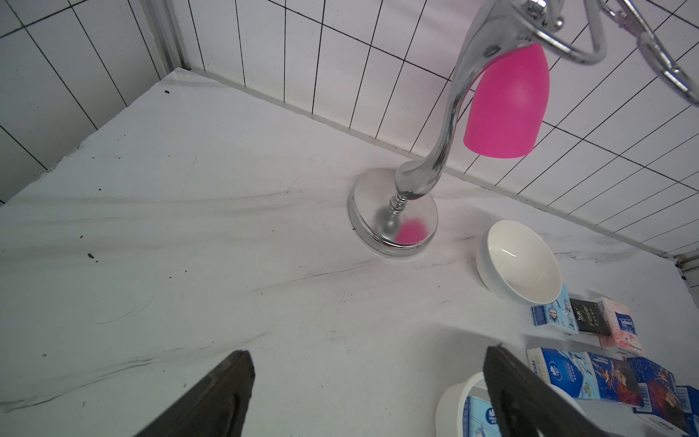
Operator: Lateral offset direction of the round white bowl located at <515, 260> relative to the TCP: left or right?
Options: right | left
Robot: right
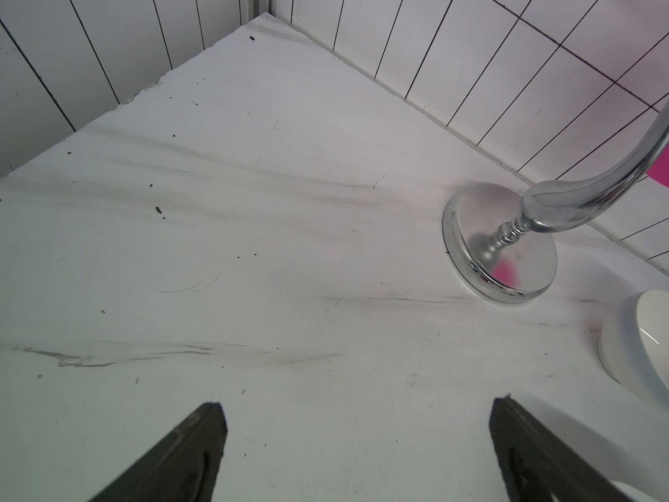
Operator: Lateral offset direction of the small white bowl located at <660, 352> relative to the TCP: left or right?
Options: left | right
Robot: right
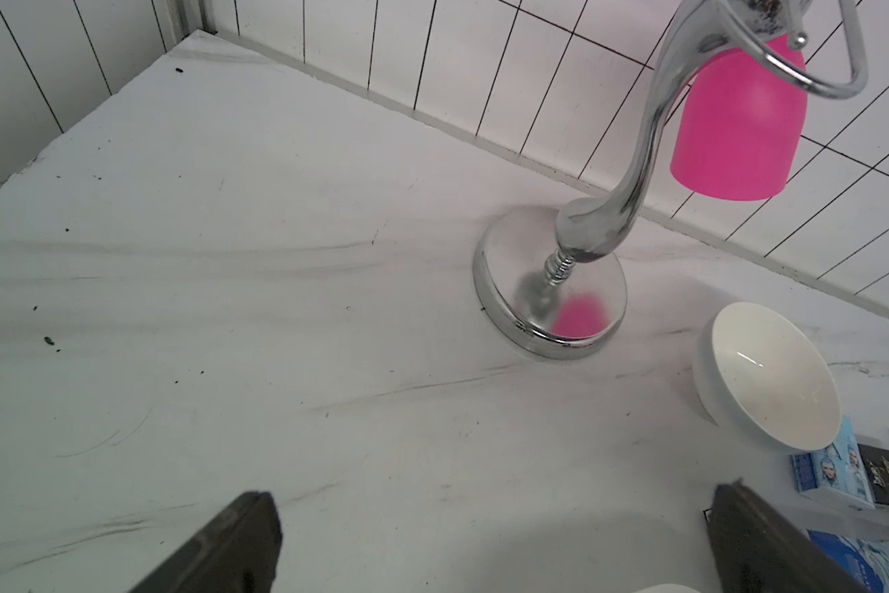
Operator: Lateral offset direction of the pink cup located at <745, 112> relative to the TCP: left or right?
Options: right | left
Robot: right
